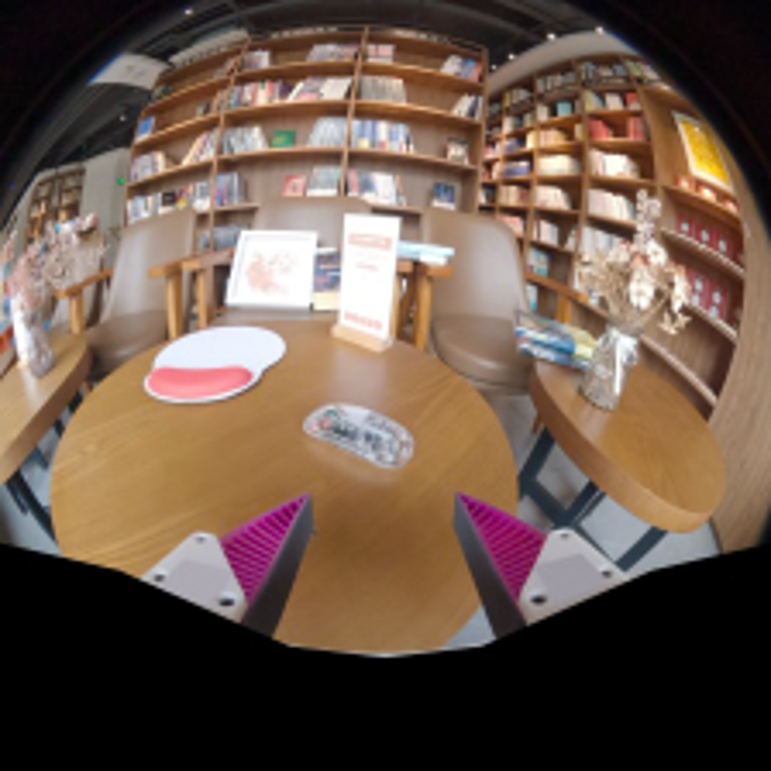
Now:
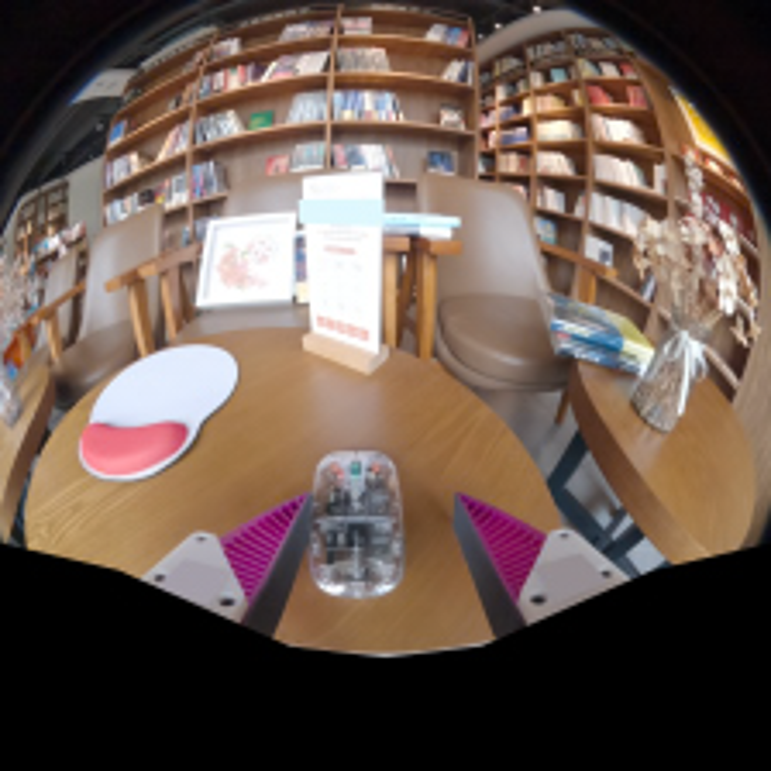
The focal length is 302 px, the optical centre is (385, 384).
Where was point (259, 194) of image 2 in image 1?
[286, 212]
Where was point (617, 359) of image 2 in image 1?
[570, 359]
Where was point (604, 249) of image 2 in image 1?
hidden
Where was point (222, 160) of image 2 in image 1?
[244, 172]
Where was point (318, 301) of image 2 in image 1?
[346, 300]
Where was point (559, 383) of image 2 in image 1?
[526, 386]
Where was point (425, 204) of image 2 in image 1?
[426, 234]
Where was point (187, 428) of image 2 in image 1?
[251, 372]
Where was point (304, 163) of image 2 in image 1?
[320, 186]
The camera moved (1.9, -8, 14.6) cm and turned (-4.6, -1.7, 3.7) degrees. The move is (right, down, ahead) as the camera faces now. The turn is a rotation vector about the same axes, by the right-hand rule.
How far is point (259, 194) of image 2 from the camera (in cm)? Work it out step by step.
Match in image 1: (286, 212)
Lens distortion: too large to triangulate
Depth ≈ 77.8 cm
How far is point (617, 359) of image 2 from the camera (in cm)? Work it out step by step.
Match in image 1: (570, 359)
Lens distortion: too large to triangulate
Depth ≈ 39.1 cm
